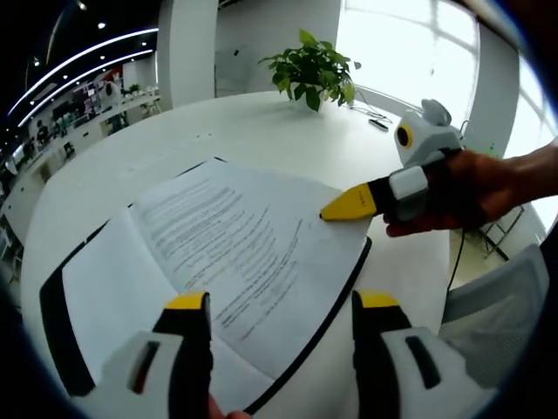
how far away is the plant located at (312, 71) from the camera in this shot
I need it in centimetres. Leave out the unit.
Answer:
54.7
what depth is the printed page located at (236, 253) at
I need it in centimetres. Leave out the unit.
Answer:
18.5
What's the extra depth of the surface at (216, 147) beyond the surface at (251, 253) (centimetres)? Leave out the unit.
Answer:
19.9
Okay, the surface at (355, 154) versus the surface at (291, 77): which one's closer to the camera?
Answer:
surface at (355, 154)
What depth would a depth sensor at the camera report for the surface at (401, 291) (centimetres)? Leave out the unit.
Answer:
16.7
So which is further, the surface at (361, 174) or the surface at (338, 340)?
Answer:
surface at (361, 174)
